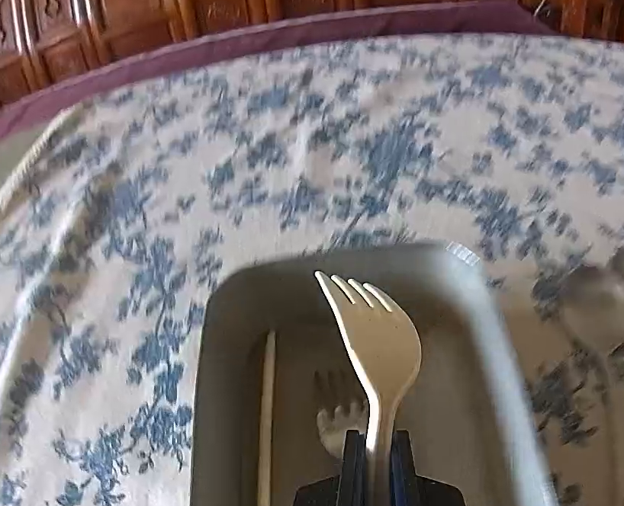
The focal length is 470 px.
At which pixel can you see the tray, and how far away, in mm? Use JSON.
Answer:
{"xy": [226, 344], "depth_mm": 208}

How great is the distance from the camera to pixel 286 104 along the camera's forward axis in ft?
1.498

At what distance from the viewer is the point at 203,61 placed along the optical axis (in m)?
0.969

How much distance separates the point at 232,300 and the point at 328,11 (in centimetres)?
111.2

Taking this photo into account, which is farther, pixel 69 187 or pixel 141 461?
pixel 69 187

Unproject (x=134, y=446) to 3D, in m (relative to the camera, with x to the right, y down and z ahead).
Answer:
(-0.096, 0.096, 0.217)

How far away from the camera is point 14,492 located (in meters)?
0.206

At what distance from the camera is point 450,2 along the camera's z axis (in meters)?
1.070

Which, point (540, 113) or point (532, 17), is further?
point (532, 17)

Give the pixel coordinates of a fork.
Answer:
(375,360)

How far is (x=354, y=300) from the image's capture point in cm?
17.2

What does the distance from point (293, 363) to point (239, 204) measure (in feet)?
0.491

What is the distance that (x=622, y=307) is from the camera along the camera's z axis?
226 millimetres

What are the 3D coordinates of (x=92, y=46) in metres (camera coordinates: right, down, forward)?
(-0.636, -0.608, 1.148)

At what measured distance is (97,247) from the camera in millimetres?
343

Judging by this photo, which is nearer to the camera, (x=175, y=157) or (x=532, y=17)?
(x=175, y=157)

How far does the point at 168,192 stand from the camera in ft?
1.245

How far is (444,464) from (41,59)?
148.2 centimetres

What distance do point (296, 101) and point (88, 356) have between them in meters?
0.312
